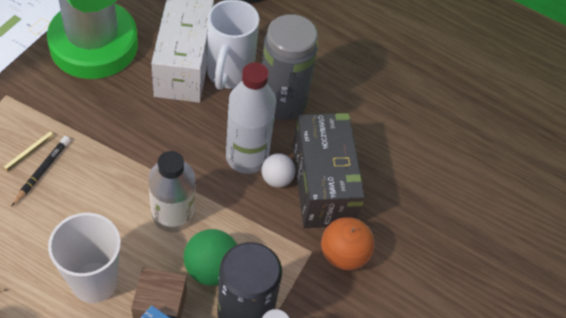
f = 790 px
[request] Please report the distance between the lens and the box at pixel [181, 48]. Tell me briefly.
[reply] The distance between the lens and the box at pixel [181, 48] is 1.049 m.
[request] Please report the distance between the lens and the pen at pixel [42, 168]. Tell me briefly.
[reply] The distance between the lens and the pen at pixel [42, 168] is 0.997 m.
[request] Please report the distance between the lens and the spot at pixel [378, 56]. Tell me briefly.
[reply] The distance between the lens and the spot at pixel [378, 56] is 1.168 m.
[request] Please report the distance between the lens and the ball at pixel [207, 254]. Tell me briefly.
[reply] The distance between the lens and the ball at pixel [207, 254] is 0.892 m.
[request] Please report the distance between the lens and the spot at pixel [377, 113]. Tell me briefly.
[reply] The distance between the lens and the spot at pixel [377, 113] is 1.110 m.
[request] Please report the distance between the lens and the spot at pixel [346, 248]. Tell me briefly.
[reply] The distance between the lens and the spot at pixel [346, 248] is 0.928 m.
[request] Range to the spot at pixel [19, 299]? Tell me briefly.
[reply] Seen from the camera, the spot at pixel [19, 299] lies at a depth of 0.908 m.
